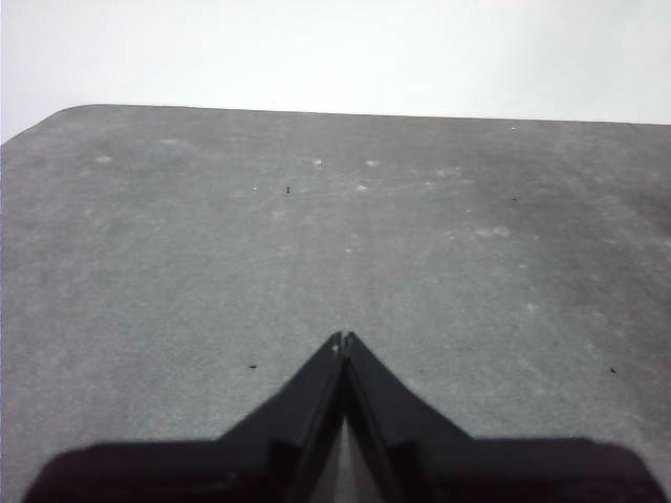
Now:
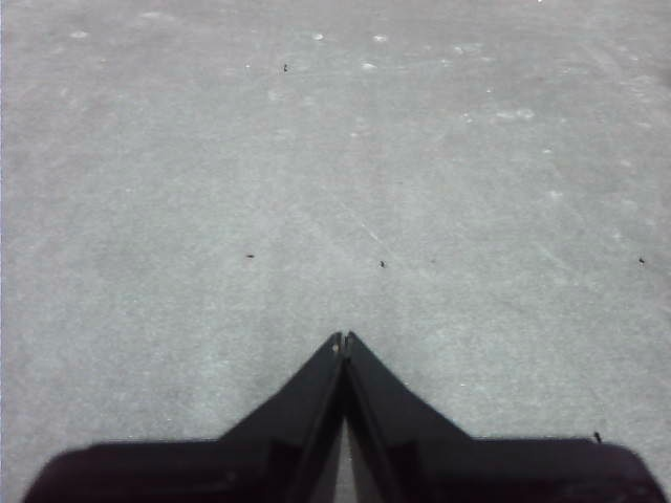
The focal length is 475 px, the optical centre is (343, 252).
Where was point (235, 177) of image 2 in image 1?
[241, 291]
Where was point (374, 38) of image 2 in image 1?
[367, 163]
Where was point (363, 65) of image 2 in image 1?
[357, 187]
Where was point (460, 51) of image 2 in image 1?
[443, 175]
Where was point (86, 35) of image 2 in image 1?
[110, 159]
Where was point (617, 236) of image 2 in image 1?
[589, 347]
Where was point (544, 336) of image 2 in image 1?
hidden
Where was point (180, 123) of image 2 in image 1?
[193, 240]
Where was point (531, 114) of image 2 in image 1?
[507, 232]
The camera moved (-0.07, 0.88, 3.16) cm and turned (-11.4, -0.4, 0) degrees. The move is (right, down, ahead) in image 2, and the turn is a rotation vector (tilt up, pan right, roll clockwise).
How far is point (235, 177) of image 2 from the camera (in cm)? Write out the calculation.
In image 1: (241, 291)
Lens distortion: small
With the camera's turn undone = (241, 291) rotated by (11.4, 0.4, 0) degrees = (244, 196)
Disparity in y = 196 - 177 = 19 px
Pixels from centre = 196 - 252 = -56 px
Depth = (focal length * move down - pixels from centre * move ahead) / disparity = (475 * 0.88 - (-56) * 3.16) / 19 = (418 - (-176.96)) / 19 = 594.96 / 19 = 31.3 cm
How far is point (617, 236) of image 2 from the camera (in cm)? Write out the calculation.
In image 1: (589, 347)
Lens distortion: small
With the camera's turn undone = (589, 347) rotated by (11.4, 0.4, 0) degrees = (588, 251)
Disparity in x = 588 - 617 = -29 px
Pixels from centre = 588 - 343 = 245 px
Depth = (focal length * move right - pixels from centre * move ahead) / disparity = (475 * (-0.07) - 245 * 3.16) / (-29) = (-33.25 - 774.2) / (-29) = -807.45 / (-29) = 27.8 cm
